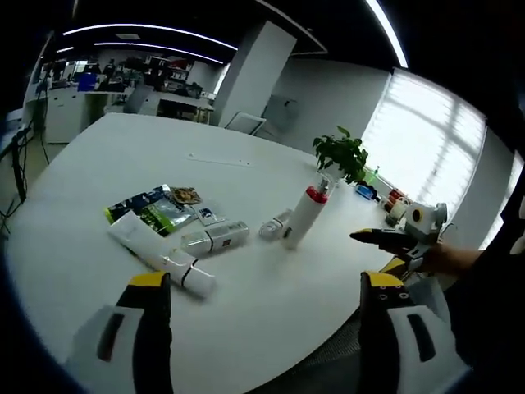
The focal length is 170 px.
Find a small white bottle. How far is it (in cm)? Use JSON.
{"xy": [314, 199], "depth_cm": 29.7}
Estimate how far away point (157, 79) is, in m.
2.328
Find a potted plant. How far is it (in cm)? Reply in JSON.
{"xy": [341, 155], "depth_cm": 91.2}
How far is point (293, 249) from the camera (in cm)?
35.2
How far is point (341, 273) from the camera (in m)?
0.336
